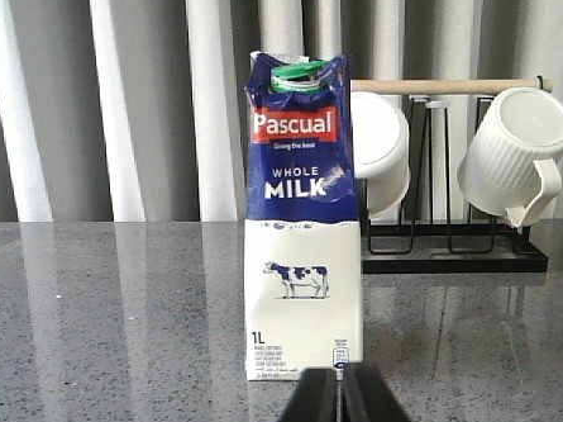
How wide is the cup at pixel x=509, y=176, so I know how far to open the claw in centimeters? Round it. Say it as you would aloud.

Eight centimetres.

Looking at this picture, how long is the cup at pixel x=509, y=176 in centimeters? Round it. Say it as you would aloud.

Twelve centimetres.

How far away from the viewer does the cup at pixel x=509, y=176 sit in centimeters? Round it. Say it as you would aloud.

Fifty-five centimetres.

